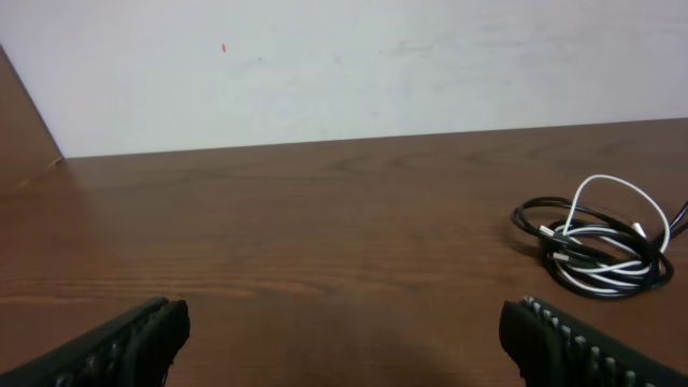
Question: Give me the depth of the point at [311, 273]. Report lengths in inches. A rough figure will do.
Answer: 13 in

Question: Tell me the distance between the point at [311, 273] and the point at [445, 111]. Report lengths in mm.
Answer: 382 mm

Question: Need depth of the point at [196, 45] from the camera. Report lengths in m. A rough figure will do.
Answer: 0.54 m

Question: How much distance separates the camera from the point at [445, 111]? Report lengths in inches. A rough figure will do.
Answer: 23 in

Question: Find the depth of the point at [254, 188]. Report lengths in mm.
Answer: 492 mm

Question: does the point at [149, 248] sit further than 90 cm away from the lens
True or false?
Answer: false

